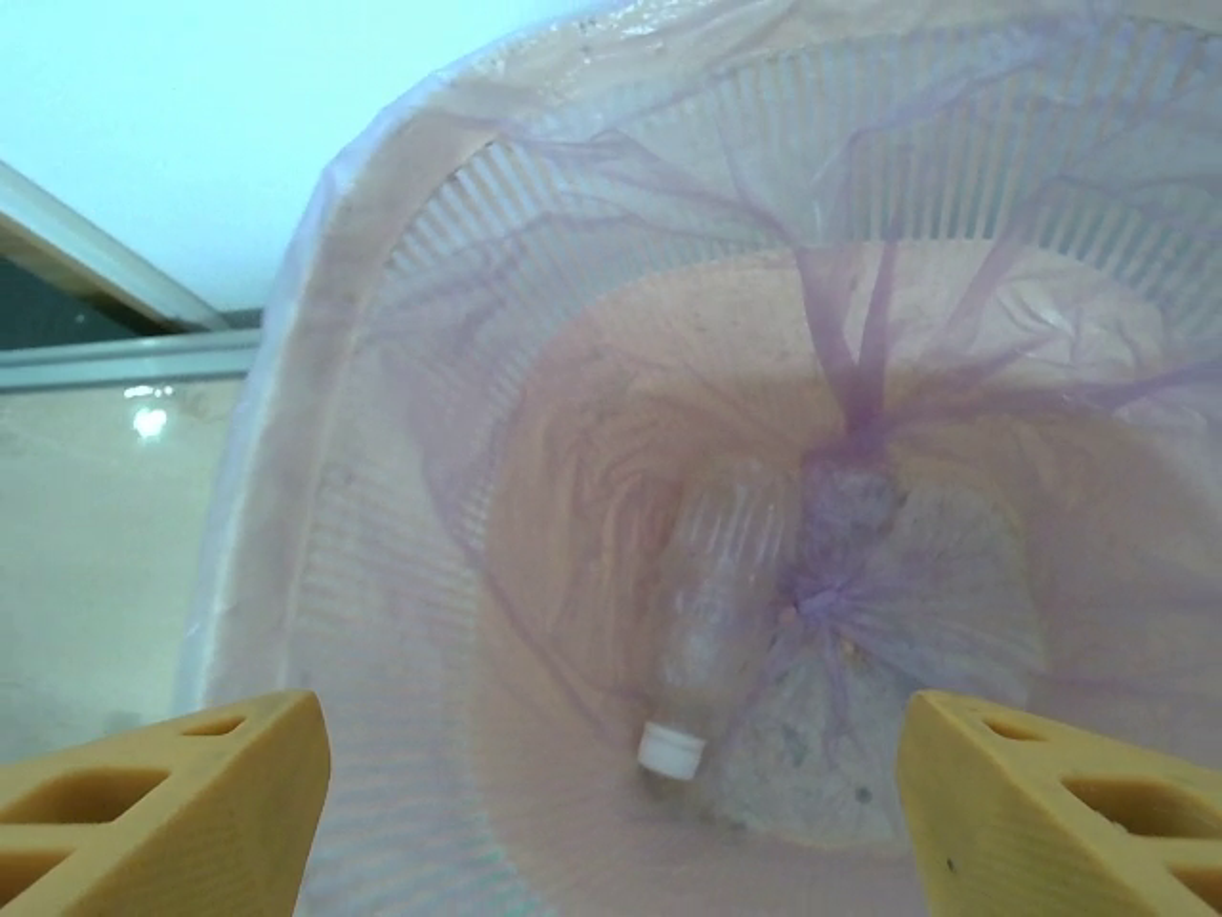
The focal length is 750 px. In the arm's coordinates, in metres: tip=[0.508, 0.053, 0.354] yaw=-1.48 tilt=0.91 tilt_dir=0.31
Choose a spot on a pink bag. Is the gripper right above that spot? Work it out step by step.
Pink bag: pixel (862, 325)
Going straight down, the gripper lands at: (787, 769)
Gap right in the image ~ 0.053 m
Gap up in the image ~ 0.163 m
Image right, in the arm's axes = (cos(yaw), sin(yaw)) = (cos(-1.48), sin(-1.48)) = (0.091, -0.996)
Image up, in the arm's axes = (-sin(yaw), cos(yaw)) = (0.996, 0.091)
Move = gap right * image right + gap up * image up = 0.053 * (0.091, -0.996) + 0.163 * (0.996, 0.091) = (0.167, -0.038) m
Target = tip + move = (0.508, 0.053) + (0.167, -0.038) = (0.675, 0.015) m
Distance to move = sqrt(0.167**2 + (-0.038)**2) = 0.171 m
Lined up (within 0.02 m)? 0.171 >= 0.02, so no
